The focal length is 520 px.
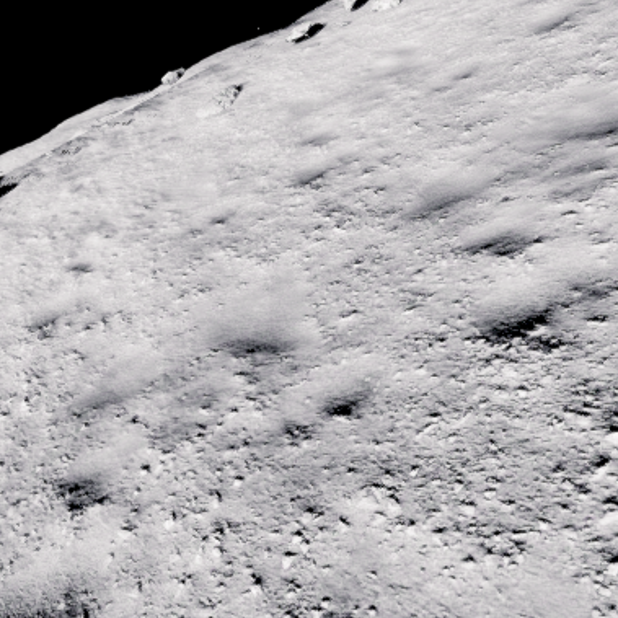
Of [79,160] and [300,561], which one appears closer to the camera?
[300,561]

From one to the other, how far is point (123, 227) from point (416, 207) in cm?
474

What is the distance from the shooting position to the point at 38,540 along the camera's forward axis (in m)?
4.00

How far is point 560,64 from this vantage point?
686 cm

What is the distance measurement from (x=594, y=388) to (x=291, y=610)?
2.14m

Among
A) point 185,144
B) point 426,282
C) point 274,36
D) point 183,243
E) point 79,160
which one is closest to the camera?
point 426,282

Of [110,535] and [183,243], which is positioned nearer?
[110,535]

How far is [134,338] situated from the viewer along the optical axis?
5.96 meters

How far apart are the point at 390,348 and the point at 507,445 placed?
1.28 m

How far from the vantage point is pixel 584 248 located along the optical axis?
4173 mm

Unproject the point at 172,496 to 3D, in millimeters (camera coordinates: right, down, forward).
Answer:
(-1023, 1375, 3840)

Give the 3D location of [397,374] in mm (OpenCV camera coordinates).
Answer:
(641, 477, 3982)

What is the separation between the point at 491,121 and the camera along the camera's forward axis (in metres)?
6.57

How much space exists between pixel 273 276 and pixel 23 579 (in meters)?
3.63

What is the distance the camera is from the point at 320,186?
7007mm

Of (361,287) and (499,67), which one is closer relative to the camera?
(361,287)

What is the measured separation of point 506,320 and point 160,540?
2901mm

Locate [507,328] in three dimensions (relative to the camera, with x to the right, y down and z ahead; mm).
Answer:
(1413, 130, 3883)

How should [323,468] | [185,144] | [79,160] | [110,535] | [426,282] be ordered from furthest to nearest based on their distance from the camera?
[79,160]
[185,144]
[426,282]
[110,535]
[323,468]

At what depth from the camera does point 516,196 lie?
16.9 ft

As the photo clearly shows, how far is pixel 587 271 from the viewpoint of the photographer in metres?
3.97

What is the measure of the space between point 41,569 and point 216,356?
2234mm

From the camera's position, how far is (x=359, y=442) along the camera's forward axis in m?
3.60
